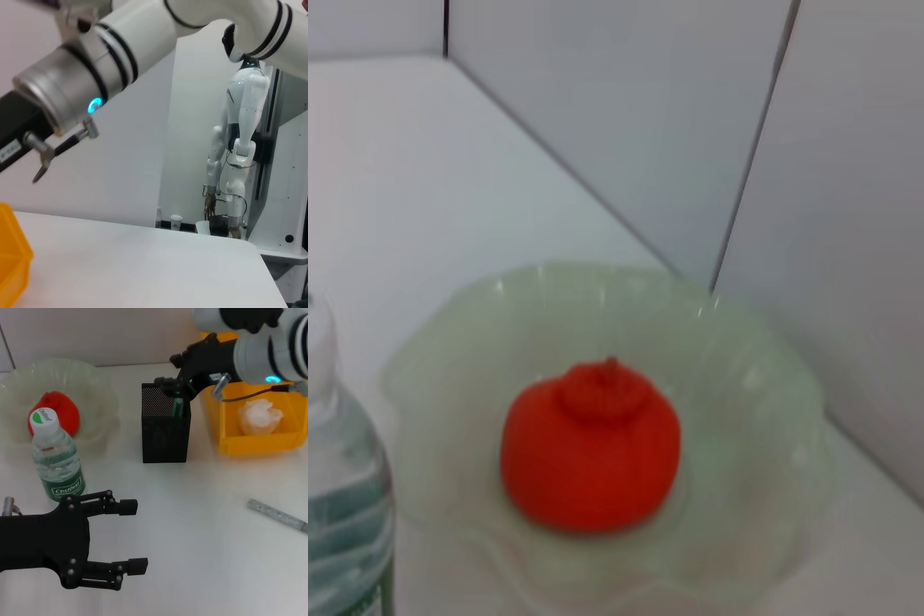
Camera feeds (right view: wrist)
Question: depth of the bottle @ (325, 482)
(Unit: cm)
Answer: 21.8 centimetres

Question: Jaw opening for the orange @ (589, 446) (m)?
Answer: 0.084 metres

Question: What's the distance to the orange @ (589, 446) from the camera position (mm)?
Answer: 353 millimetres

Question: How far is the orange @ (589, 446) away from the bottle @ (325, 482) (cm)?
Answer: 14.6 centimetres

